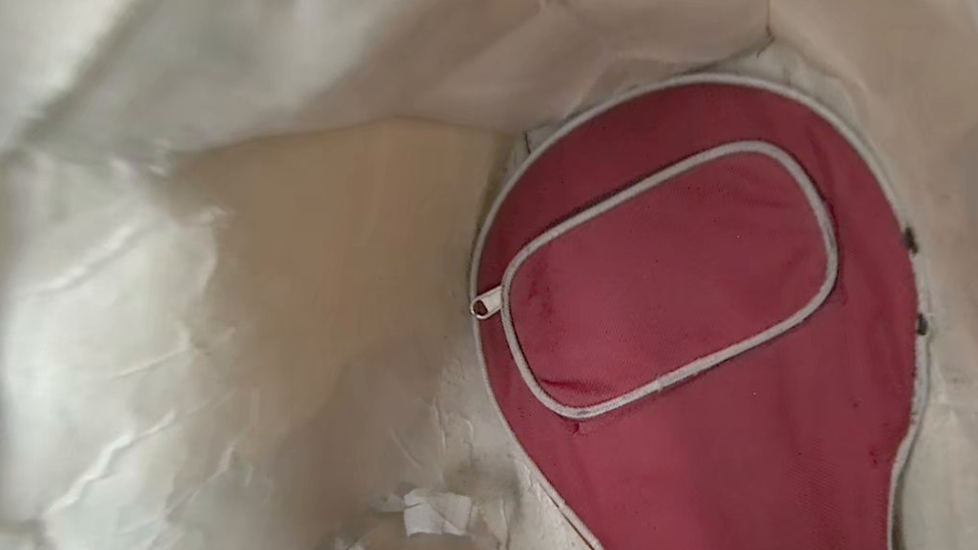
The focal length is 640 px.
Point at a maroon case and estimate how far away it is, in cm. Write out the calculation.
Pixel: (703, 417)
Edges: (567, 515), (925, 330)
Size in the image = sqrt((925 - 567)^2 + (515 - 330)^2) = 403 px
True size ≈ 17.5 cm
Depth = focal length * true size / size in the image = 640 * 17.5 / 403 = 27.8 cm
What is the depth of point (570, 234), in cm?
29.2
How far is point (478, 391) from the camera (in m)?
0.30
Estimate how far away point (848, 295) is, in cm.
28.1
